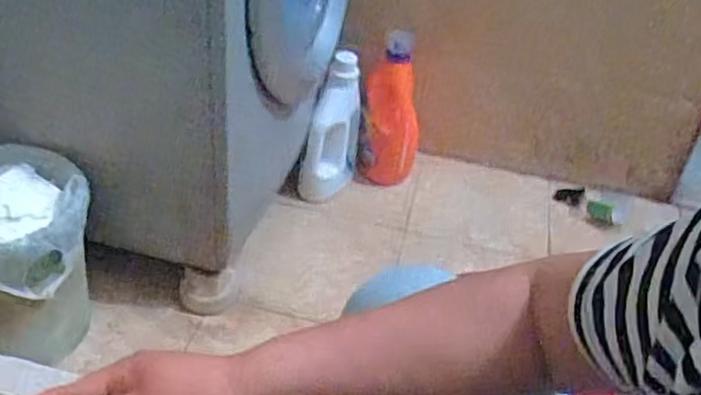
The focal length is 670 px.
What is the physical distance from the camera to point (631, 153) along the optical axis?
154.0 centimetres

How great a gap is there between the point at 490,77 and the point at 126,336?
36.20 inches

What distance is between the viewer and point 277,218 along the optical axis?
1.35 metres

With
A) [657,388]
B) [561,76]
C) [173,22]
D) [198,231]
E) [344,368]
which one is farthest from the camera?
[561,76]

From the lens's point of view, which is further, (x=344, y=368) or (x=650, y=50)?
(x=650, y=50)

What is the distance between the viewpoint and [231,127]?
126.4 centimetres

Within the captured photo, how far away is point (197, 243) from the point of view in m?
1.19

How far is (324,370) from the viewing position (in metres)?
0.47

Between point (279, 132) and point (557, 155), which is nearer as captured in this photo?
point (279, 132)

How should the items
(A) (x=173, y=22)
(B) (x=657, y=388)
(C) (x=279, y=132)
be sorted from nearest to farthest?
1. (B) (x=657, y=388)
2. (A) (x=173, y=22)
3. (C) (x=279, y=132)

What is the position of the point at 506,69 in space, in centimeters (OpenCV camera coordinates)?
(34.1, -27.9, 146.8)

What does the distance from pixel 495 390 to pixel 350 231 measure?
35.81 inches

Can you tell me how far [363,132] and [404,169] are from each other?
14.2 cm

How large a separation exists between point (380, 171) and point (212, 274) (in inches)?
19.22

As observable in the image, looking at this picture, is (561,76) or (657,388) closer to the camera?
(657,388)

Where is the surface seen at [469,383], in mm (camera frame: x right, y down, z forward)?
(85, 133, 484)

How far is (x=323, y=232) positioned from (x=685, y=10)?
85.0 centimetres

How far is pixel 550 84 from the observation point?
1.47 m

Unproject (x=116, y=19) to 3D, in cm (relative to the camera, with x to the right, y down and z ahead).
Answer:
(-37.1, -28.1, 106.6)

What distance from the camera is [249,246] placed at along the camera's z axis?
127.3 cm

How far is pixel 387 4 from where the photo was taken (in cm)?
147.3

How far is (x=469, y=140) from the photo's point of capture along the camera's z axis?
5.097ft

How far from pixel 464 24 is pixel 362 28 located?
0.798ft
